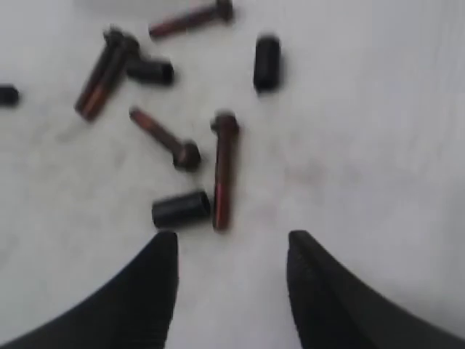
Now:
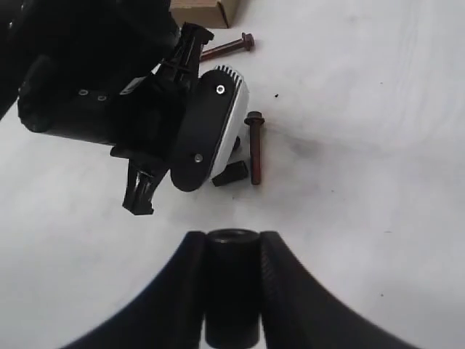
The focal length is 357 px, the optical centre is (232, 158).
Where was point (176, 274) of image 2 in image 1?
on the gripper
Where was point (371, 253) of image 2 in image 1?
out of view
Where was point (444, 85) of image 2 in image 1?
out of view
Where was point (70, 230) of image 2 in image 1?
out of view
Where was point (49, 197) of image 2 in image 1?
out of view
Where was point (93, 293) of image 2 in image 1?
out of view
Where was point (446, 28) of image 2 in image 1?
out of view
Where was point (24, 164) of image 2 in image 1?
out of view
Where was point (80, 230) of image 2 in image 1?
out of view
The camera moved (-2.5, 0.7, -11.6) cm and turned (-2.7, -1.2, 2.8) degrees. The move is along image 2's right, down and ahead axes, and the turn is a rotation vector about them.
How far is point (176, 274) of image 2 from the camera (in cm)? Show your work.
Same point in image 1: it moves with the camera, so can't triangulate
Depth ≈ 8.8 cm
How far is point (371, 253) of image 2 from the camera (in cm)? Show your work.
Same point in image 1: out of view, so can't triangulate
Depth ≈ 29.1 cm
